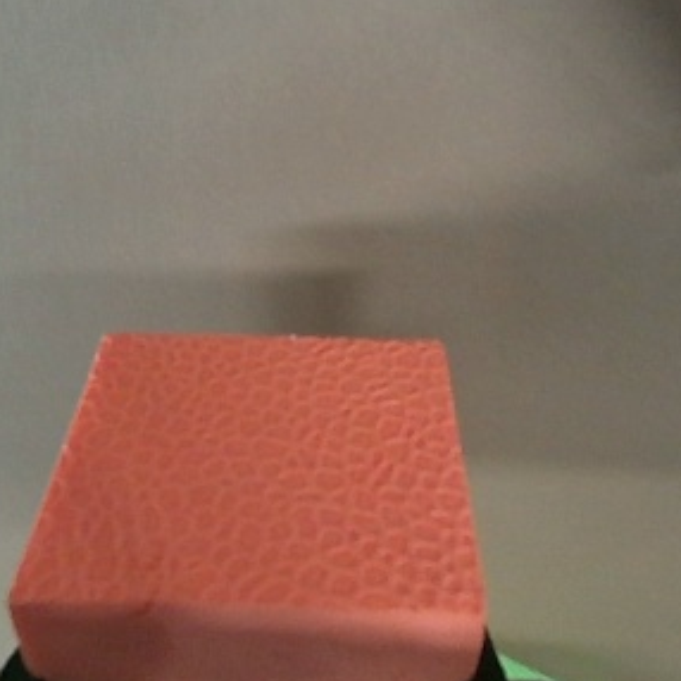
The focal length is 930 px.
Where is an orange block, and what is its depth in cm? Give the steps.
Location: (251, 603)
Edges: (13, 596), (482, 602)
Apparent size = √((482 - 13)² + (602 - 596)²) = 469 px
True size ≈ 5.8 cm
Depth = focal length · true size / apparent size = 930 · 5.8 / 469 = 11.5 cm
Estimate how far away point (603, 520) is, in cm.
23.6
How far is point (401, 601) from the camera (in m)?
0.115
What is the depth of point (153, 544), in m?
0.120
